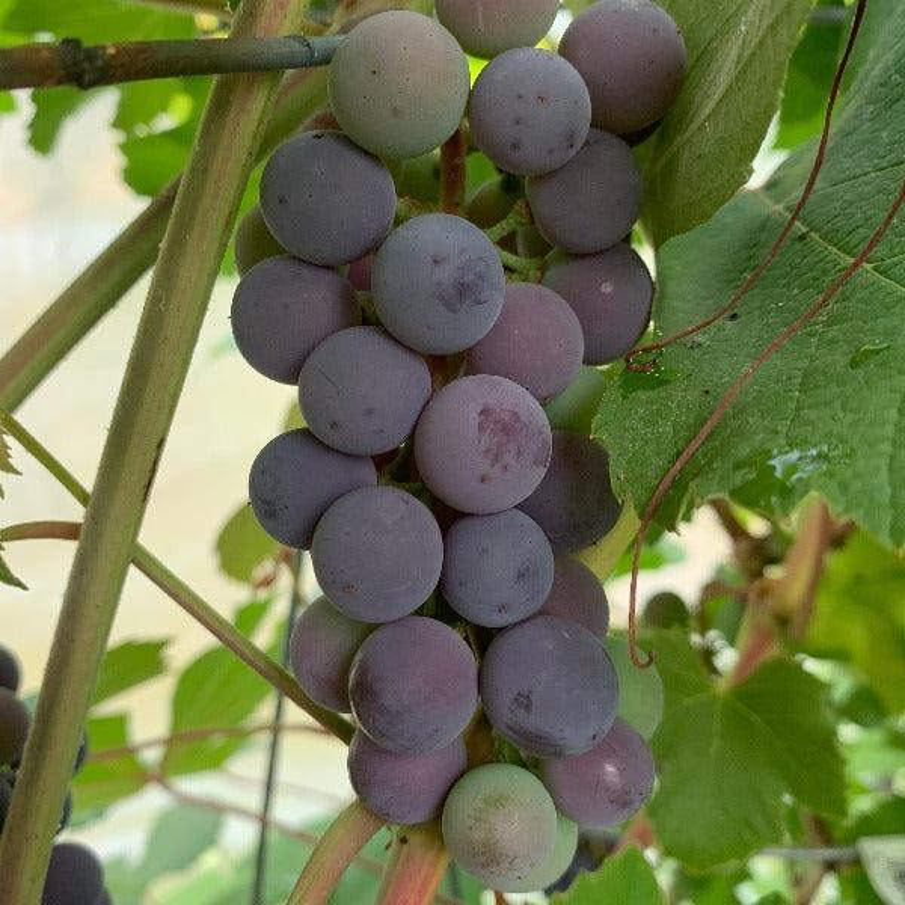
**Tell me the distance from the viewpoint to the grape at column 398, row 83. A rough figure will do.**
25 centimetres

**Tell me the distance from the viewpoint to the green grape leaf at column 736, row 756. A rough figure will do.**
40 centimetres

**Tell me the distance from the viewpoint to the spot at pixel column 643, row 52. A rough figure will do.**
28 centimetres

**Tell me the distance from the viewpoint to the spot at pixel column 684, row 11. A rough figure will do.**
30 centimetres

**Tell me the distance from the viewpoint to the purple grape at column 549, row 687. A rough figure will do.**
27 centimetres

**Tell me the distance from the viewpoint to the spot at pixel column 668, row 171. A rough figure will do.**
29 centimetres

